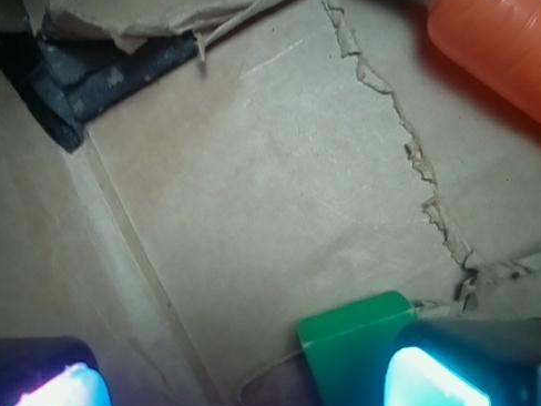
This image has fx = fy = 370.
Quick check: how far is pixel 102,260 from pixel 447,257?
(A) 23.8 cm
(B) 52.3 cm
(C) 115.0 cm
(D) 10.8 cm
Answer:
(D)
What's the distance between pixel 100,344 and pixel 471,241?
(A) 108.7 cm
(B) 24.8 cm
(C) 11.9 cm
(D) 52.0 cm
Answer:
(C)
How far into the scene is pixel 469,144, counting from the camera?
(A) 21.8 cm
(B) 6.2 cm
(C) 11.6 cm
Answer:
(C)
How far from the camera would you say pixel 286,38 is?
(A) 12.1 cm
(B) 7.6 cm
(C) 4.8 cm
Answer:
(A)
